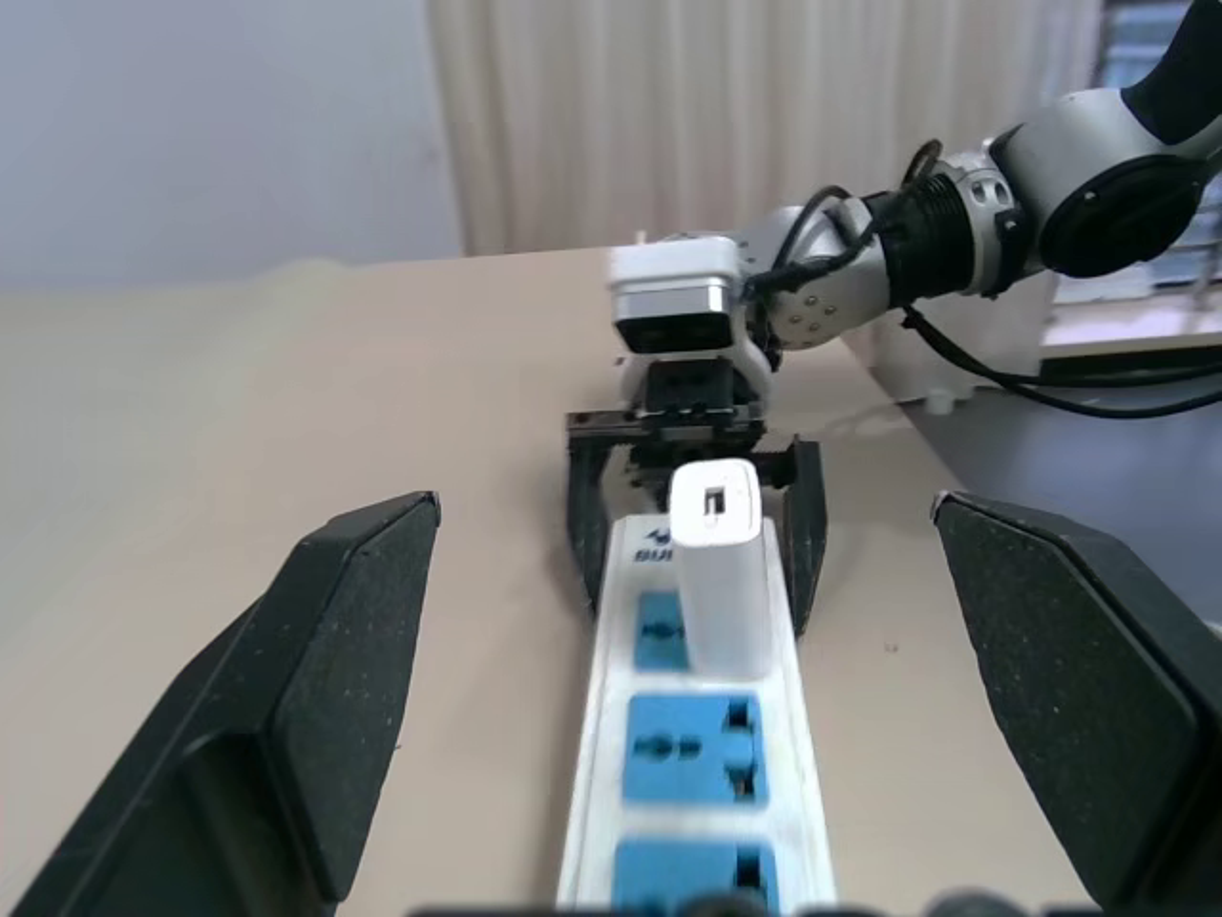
### Trimming the picture strip by strip from its bottom, does the white charger survive longer than the power strip?
yes

### Zoomed in at the top of this image and scrolling down, which of the power strip or the white charger comes into view first?
the white charger

